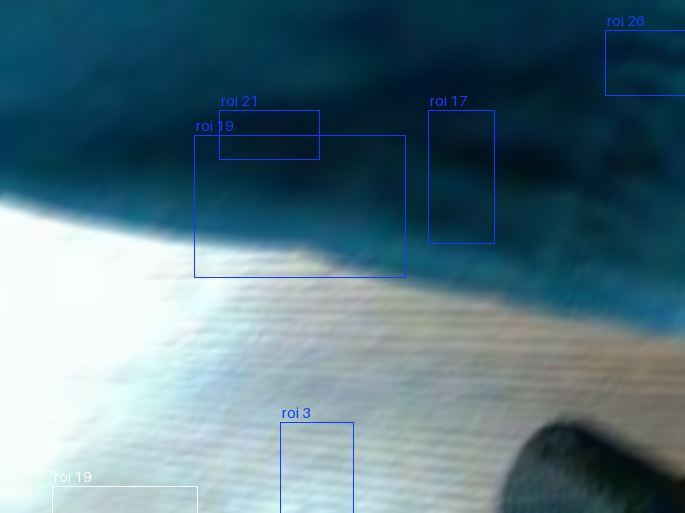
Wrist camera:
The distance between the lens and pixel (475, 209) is 14.0 centimeters.
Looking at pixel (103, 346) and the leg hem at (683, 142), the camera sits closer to the leg hem at (683, 142).
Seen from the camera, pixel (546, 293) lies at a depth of 14.3 centimeters.
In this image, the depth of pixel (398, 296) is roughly 15.3 centimeters.
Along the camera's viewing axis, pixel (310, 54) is 13.7 centimeters out.
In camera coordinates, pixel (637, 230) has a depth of 13.6 centimeters.
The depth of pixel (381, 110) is 13.8 centimeters.
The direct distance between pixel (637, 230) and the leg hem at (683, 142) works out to 1.1 centimeters.
